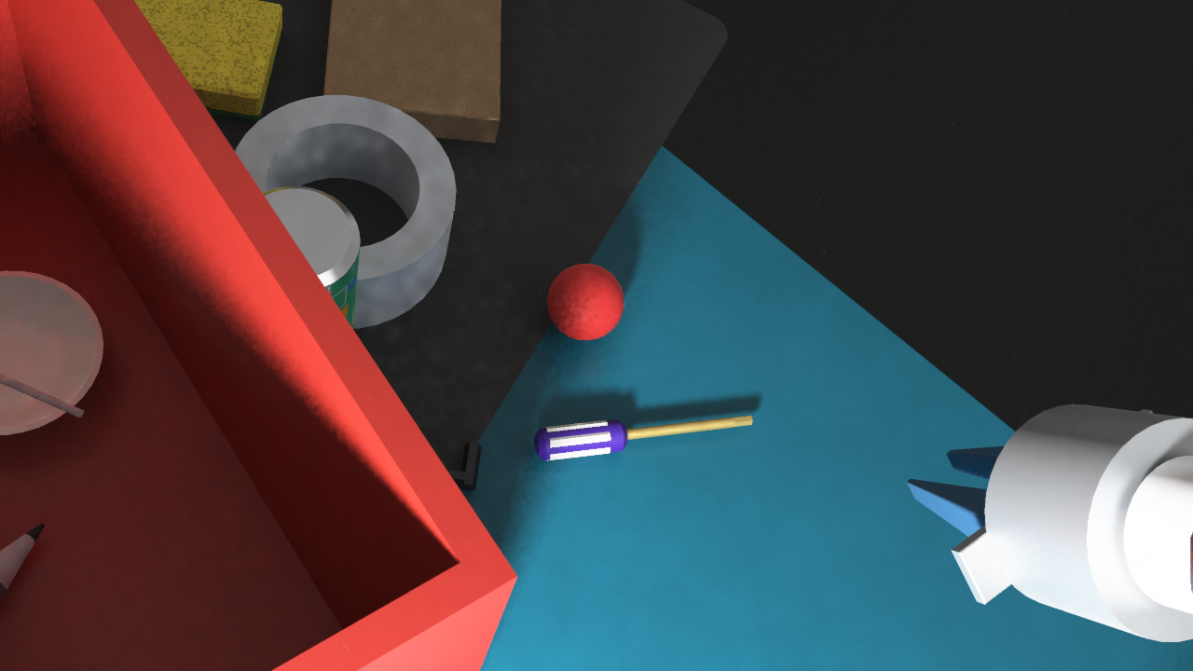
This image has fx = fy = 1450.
[request] Check whether the distance from the camera to the screwdriver seen at (x=613, y=435) is below 1000 mm. (Y/N)
[reply] Y
[request] Work out how far the ball seen at (x=585, y=302) is from the camera's viewpoint. Report lengths in mm.
[reply] 733
[request] Straight-line distance, the ball seen at (x=585, y=302) to the spot at (x=1173, y=497)? Report lengths in mm.
[reply] 338
[request] What distance separates the spot at (x=144, y=5) from the camera? Report lengths in mm.
[reply] 789
[request] how far is the spot at (x=82, y=280) from the screwdriver seen at (x=613, y=435) in real life
Report lengths in mm.
[reply] 276
